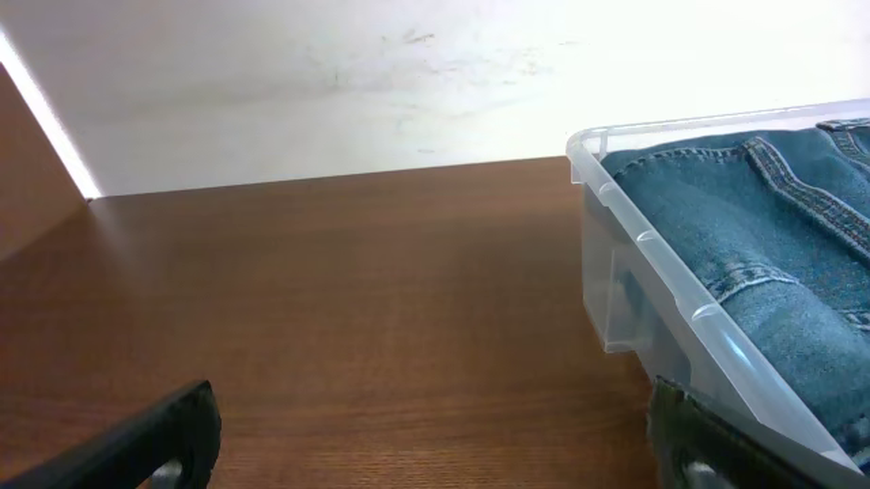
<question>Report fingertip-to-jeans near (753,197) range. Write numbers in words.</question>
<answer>two hundred forty millimetres</answer>
